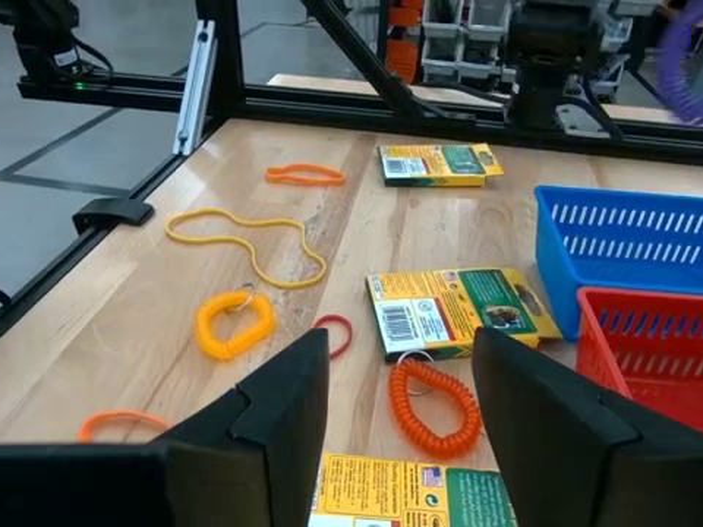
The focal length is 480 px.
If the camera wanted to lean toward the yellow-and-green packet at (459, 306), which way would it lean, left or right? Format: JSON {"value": "right"}
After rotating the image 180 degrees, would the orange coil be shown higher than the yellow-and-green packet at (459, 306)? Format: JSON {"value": "yes"}
